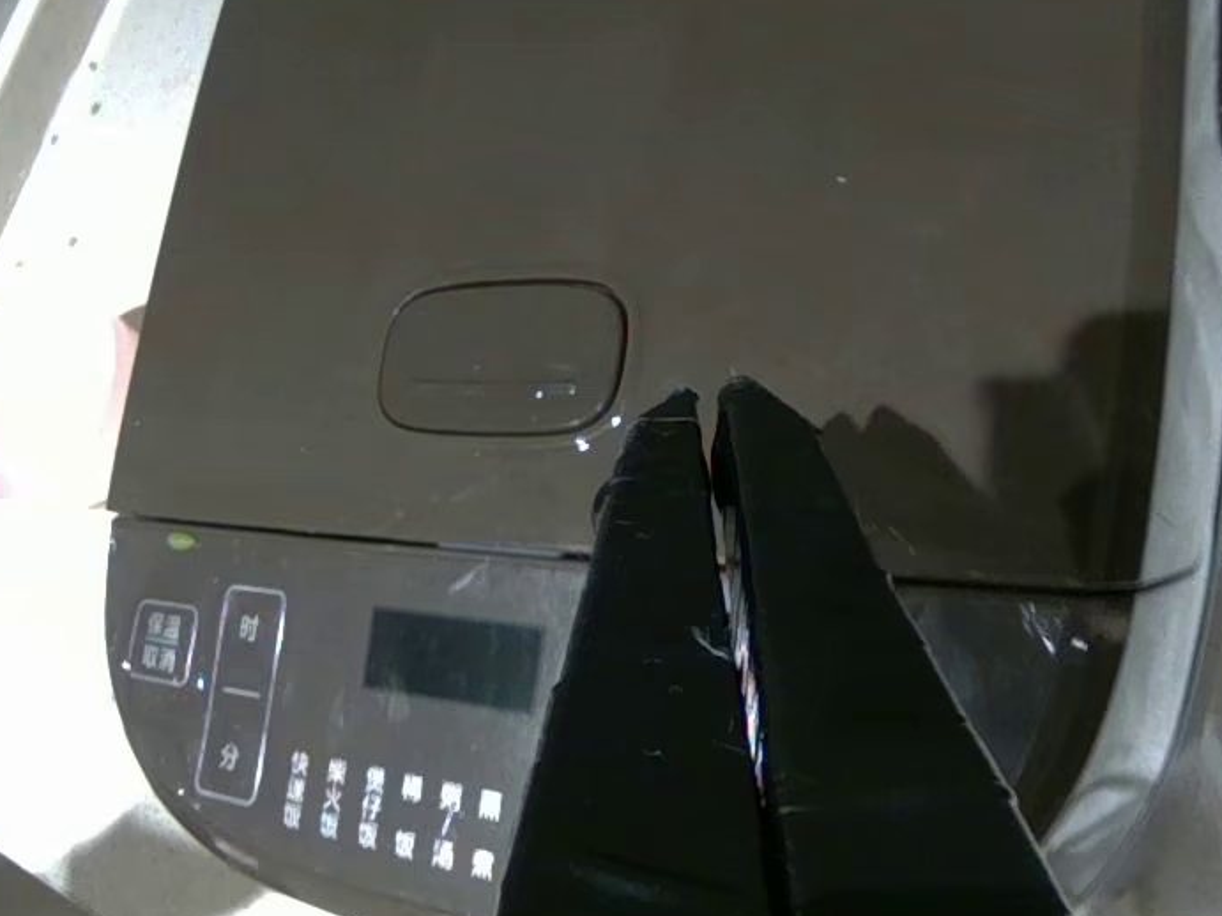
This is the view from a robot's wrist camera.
**Give your best guess for how wide the oval release button is. Give it in centimeters. Round it. Answer in JSON.**
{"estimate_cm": 3}

